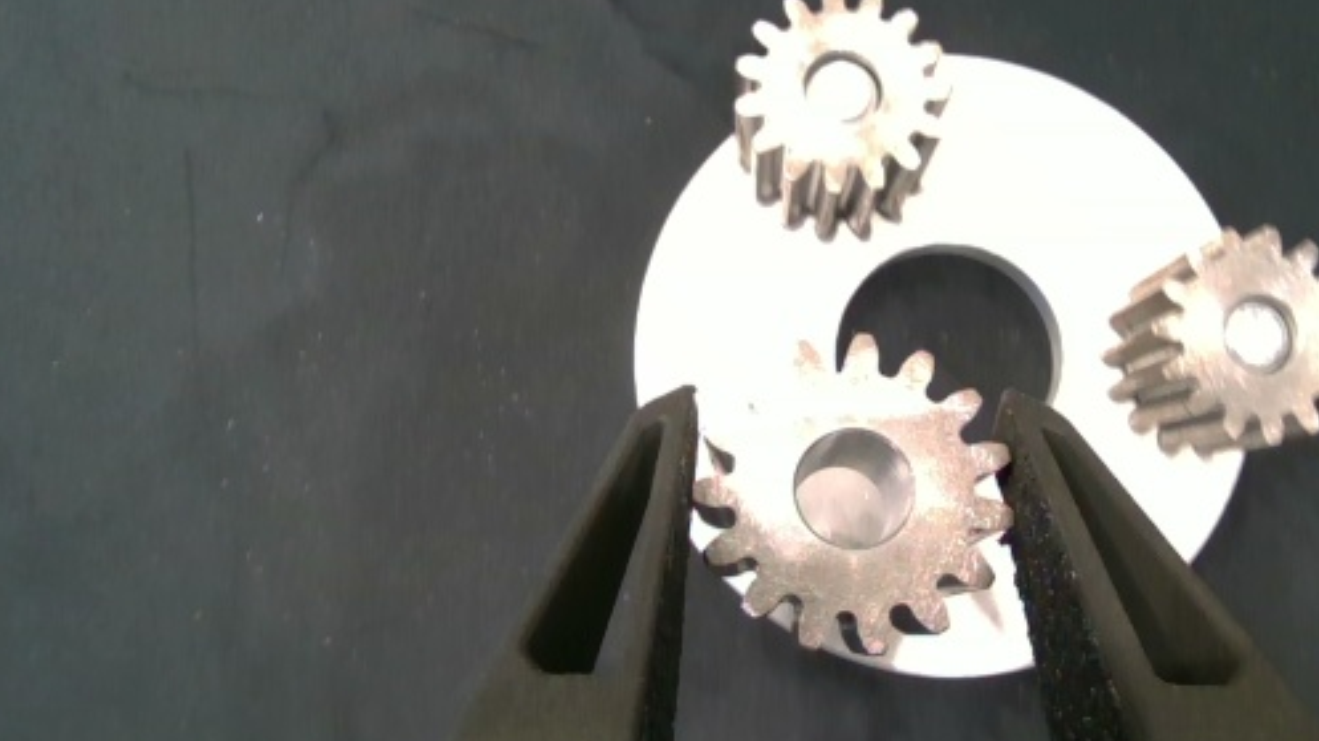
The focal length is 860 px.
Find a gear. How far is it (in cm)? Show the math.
Location: (839, 91)
Edges: (740, 85), (935, 137)
Span in the image = √((935 - 740)² + (137 - 85)²) = 202 px
Actual span ≈ 4.1 cm
Distance = focal length · actual span / span in the image = 860 · 4.1 / 202 = 17.5 cm
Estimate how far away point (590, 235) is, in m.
0.199
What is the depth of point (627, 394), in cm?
19.6
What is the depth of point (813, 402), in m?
0.111
